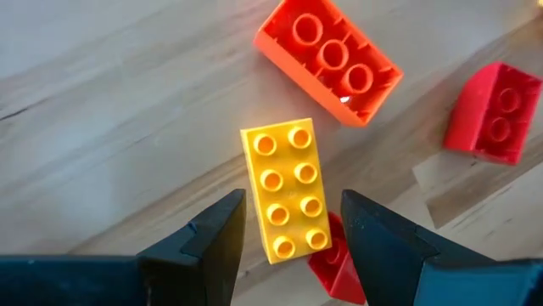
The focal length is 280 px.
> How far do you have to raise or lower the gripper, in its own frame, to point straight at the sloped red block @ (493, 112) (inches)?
1.1 in up
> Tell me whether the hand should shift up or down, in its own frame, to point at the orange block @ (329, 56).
Up
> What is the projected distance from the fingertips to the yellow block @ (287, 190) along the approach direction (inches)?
Approximately 0.5 in
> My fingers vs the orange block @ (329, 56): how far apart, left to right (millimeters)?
16 mm to the right
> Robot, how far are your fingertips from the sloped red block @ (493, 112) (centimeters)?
Approximately 12.2 cm
